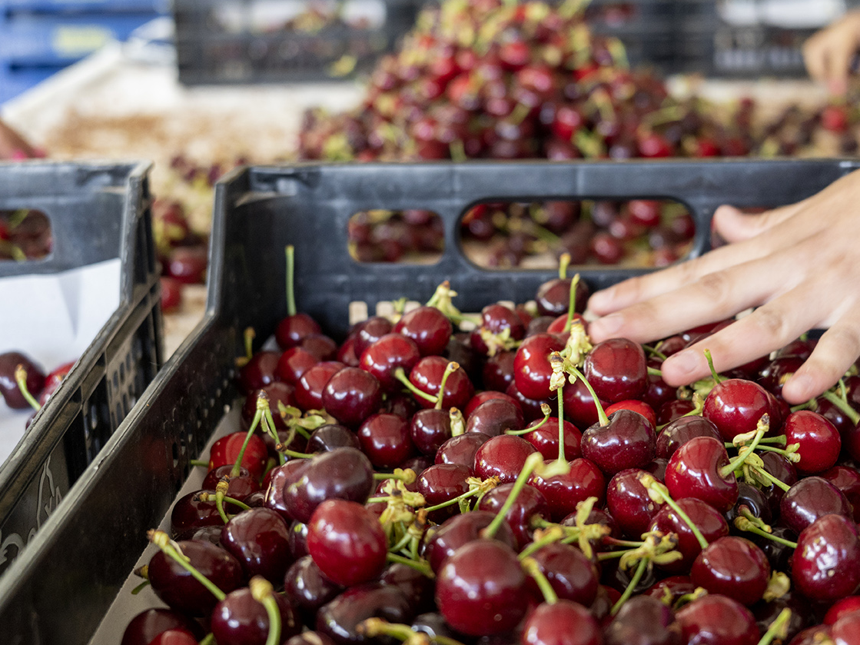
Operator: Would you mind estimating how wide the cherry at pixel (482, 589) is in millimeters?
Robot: 27 mm.
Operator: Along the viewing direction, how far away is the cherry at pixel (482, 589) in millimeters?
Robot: 370 mm.
